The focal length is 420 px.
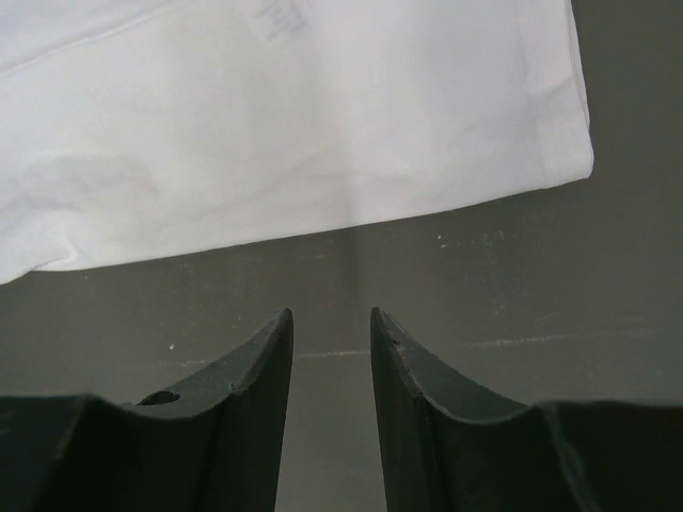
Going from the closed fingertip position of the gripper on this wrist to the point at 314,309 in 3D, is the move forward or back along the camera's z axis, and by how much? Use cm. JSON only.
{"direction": "forward", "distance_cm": 8.8}

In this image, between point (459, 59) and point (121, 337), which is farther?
point (121, 337)

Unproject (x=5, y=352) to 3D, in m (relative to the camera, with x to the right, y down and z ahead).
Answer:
(-0.216, 0.060, 0.266)

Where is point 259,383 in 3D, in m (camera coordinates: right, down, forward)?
(-0.016, 0.025, 0.083)

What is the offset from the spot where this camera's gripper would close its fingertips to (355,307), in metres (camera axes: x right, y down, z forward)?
(0.012, 0.007, 0.085)

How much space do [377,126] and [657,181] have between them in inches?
5.58

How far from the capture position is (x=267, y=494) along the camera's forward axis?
0.303 feet

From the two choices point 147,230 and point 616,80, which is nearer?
point 616,80

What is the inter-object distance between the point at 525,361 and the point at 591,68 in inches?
5.98

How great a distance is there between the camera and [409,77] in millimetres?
209

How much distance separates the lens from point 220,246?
235 mm

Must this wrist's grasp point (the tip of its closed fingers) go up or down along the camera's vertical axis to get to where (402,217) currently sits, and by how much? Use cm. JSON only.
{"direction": "up", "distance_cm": 4.3}

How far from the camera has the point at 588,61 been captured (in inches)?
7.85

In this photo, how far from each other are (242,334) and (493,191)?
159 millimetres

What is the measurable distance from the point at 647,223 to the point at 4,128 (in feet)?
1.162

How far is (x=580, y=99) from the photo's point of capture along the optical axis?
193mm

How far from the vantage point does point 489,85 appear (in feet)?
0.669

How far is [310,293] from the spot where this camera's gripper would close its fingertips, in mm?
88

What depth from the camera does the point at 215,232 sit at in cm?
23.4

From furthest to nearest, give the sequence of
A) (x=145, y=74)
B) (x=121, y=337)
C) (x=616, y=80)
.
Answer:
(x=121, y=337) → (x=145, y=74) → (x=616, y=80)

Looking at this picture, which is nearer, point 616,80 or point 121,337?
point 616,80

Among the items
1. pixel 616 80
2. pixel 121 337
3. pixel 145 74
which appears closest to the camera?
pixel 616 80

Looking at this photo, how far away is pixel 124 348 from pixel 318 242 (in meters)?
0.139

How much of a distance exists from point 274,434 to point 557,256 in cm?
17.8

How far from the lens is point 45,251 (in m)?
0.249

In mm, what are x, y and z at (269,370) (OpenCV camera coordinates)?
(-16, 25, 93)

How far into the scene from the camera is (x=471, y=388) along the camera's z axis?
0.080 meters
